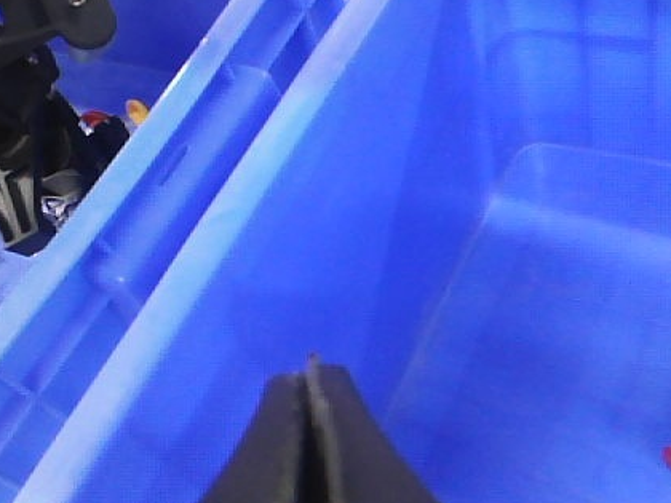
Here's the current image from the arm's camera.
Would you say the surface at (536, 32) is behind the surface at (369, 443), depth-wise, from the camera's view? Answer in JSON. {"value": true}
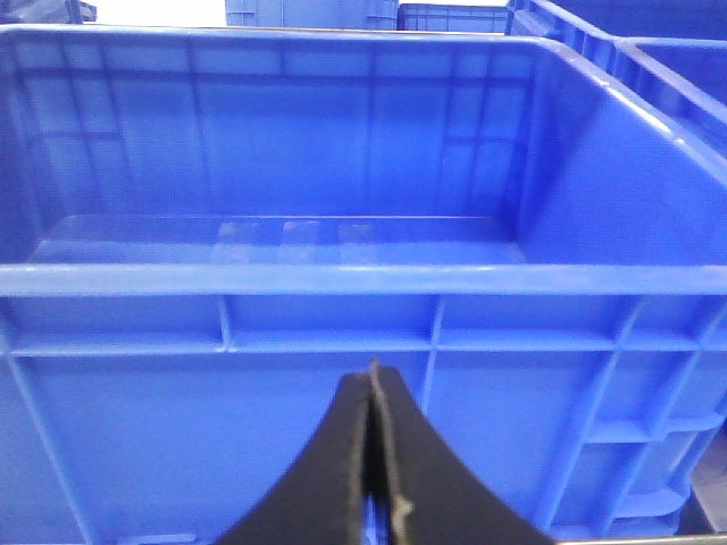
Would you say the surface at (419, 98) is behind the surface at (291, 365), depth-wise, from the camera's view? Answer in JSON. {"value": true}
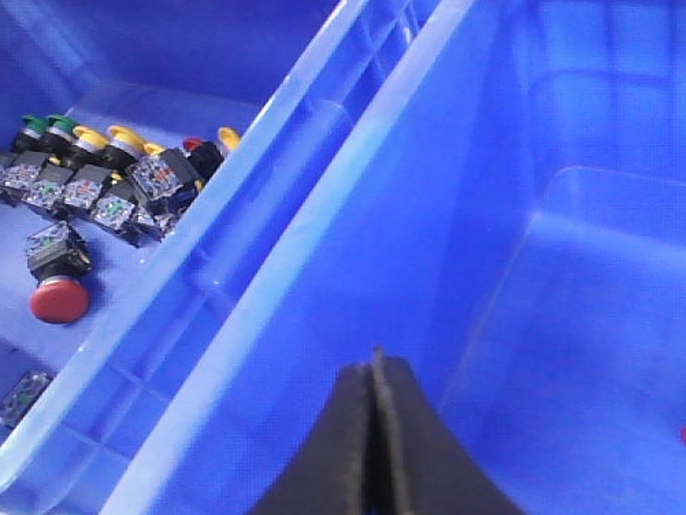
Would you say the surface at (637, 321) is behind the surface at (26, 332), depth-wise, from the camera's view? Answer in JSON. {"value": false}
